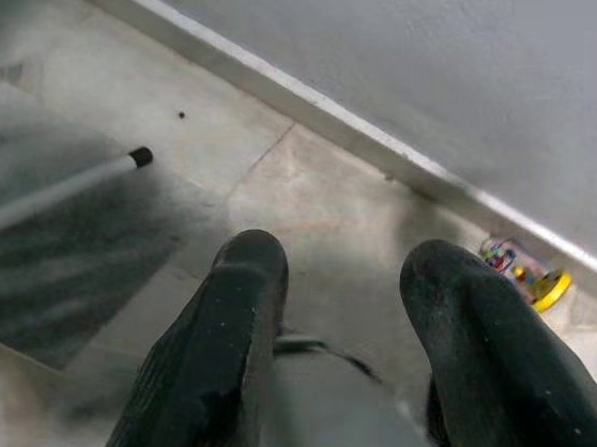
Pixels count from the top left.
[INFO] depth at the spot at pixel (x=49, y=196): 64.4 centimeters
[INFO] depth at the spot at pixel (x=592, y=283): 67.3 centimeters
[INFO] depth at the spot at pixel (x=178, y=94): 68.4 centimeters
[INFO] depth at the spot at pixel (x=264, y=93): 68.3 centimeters
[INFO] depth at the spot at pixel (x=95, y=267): 63.1 centimeters
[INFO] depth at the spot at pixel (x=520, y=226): 65.9 centimeters
